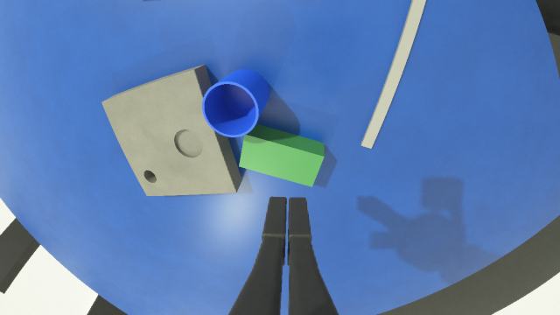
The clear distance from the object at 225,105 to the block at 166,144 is 0.9 cm.
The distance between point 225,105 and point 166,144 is 7.2 cm.
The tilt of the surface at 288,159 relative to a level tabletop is 0 deg.
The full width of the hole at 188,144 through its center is 3.0 cm.
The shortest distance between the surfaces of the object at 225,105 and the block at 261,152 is 0.8 cm.
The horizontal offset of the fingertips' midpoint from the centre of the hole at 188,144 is 10.4 cm.
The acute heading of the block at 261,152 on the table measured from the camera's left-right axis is 13 deg.
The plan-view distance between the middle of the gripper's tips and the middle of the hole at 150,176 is 17.4 cm.
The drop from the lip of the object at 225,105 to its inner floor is 3.6 cm.
